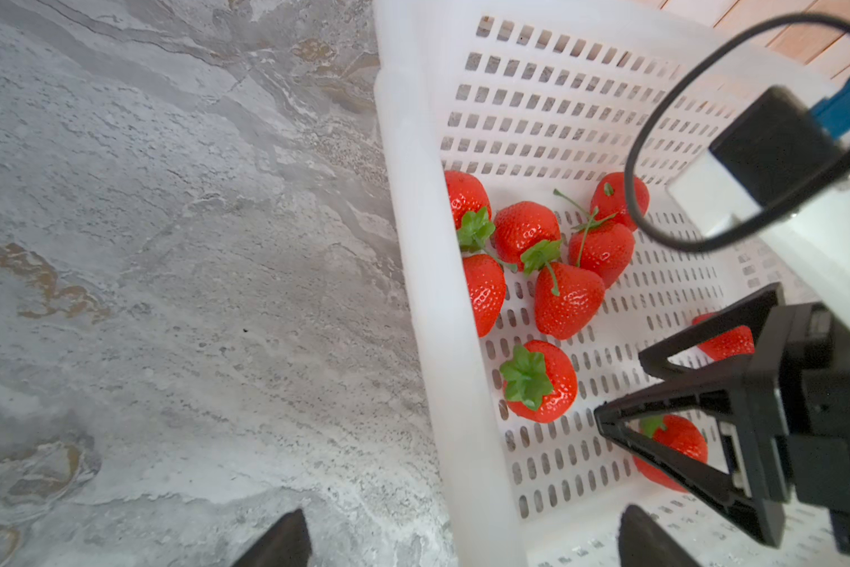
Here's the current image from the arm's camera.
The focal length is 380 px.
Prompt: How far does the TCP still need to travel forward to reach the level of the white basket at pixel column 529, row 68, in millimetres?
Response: About 141 mm.

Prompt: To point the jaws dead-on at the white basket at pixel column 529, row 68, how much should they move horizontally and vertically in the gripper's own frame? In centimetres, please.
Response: 3.1 cm right, then 10.3 cm up.

